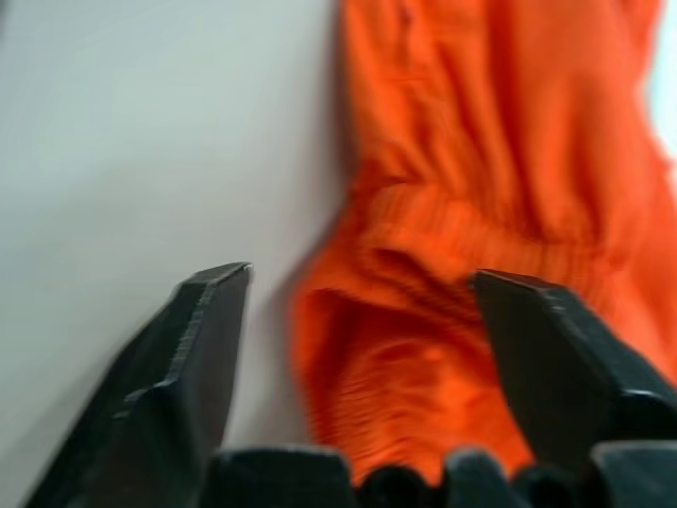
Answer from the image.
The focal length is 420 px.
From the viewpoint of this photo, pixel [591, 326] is 6.7 centimeters away.
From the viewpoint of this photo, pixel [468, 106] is 12.4 centimeters away.
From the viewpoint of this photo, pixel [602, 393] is 6.1 centimeters away.
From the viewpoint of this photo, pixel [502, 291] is 8.7 centimeters away.
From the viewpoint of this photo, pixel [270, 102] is 12.7 centimeters away.
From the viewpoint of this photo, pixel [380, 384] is 10.8 centimeters away.
